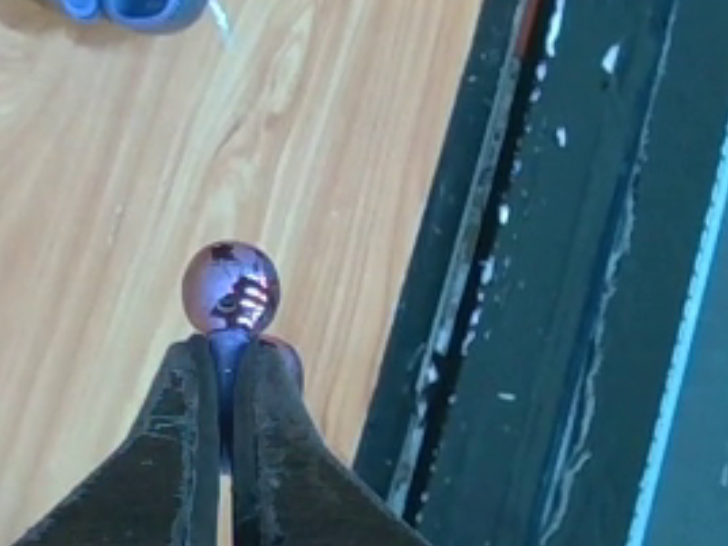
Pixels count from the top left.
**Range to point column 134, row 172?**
36.1 centimeters

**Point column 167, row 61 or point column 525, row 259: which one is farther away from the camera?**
Point column 525, row 259

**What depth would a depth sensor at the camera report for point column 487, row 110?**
45.7 centimeters

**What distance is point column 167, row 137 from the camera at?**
36.8 centimeters

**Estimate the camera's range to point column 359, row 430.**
42.7 centimeters

